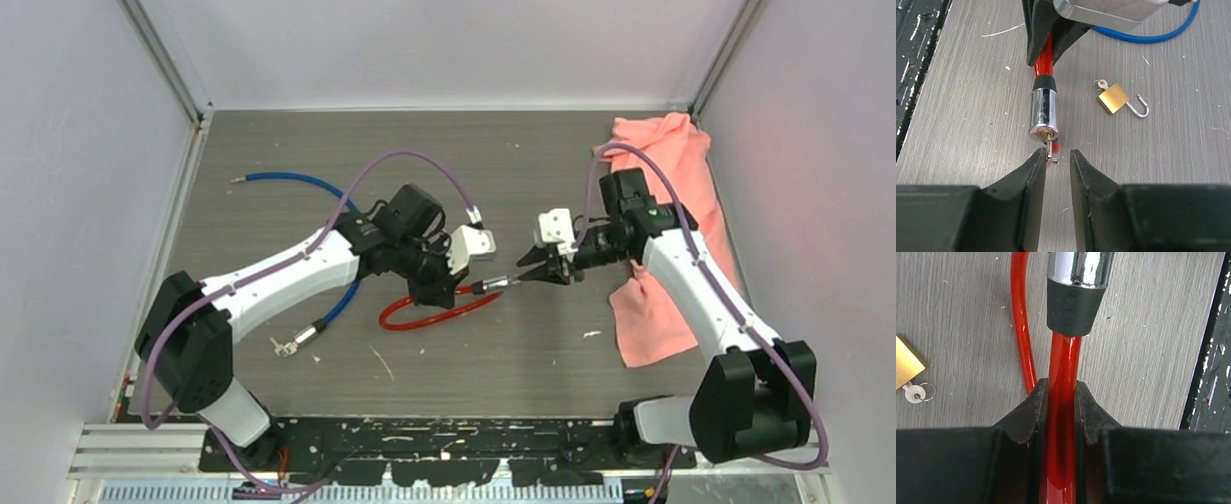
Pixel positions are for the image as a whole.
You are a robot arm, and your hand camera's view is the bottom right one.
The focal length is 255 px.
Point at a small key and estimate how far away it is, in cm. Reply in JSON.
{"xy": [915, 392], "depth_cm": 23.4}
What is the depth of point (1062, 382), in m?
0.114
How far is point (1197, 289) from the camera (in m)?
0.264
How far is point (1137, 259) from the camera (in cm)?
25.0
